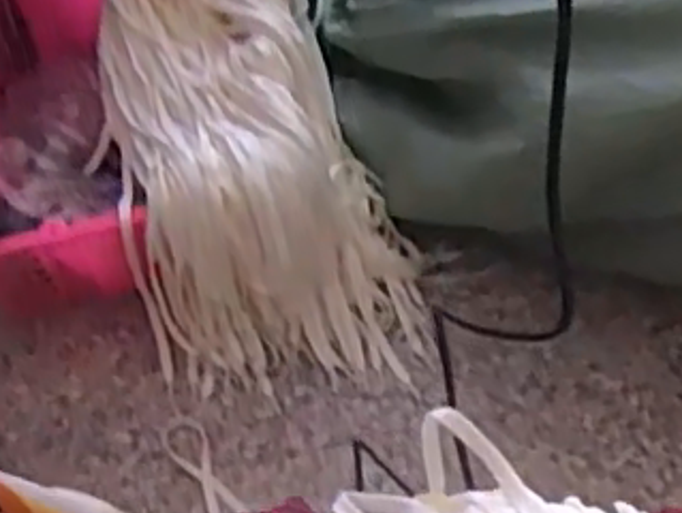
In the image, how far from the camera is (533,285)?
98.5 cm

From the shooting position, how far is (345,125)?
3.419 ft

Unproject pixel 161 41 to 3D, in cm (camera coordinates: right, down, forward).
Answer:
(-16.2, -19.4, 108.4)

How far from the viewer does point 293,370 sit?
0.973 m

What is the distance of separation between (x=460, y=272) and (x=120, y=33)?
382mm

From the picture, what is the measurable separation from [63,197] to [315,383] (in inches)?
11.13

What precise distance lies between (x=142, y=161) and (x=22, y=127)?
200 mm

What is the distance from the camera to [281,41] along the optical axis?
102.6cm

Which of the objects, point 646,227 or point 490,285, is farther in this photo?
point 490,285

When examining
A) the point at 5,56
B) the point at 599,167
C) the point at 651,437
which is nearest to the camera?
the point at 599,167

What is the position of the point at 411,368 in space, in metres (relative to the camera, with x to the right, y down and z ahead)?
(0.056, 0.089, 0.957)

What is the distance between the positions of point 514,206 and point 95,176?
38.4 cm

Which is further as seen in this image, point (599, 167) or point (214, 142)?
point (214, 142)

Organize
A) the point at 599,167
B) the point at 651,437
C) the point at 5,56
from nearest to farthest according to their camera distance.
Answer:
the point at 599,167 < the point at 651,437 < the point at 5,56

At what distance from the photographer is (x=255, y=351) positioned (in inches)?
38.11

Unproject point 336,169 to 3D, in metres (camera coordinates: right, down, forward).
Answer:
(-0.004, -0.072, 0.995)

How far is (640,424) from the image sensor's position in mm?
916

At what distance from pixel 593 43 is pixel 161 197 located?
13.72 inches

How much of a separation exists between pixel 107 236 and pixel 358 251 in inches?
7.88

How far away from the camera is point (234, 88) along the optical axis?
1005 millimetres

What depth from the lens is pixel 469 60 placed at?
0.885 m

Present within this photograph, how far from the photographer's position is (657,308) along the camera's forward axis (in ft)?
3.185

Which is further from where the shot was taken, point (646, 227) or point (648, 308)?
point (648, 308)
